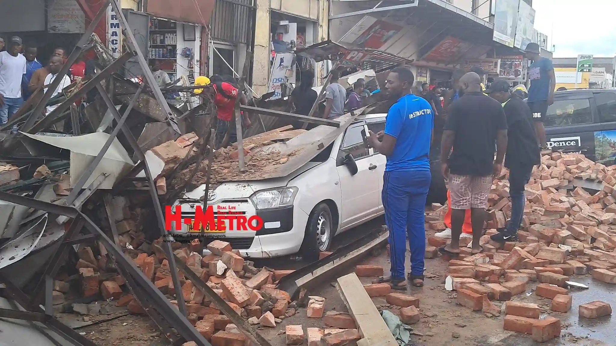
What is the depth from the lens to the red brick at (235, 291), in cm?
419.1
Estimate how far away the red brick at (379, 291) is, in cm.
464.5
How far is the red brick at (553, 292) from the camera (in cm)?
462.9
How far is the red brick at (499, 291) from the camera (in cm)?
459.4
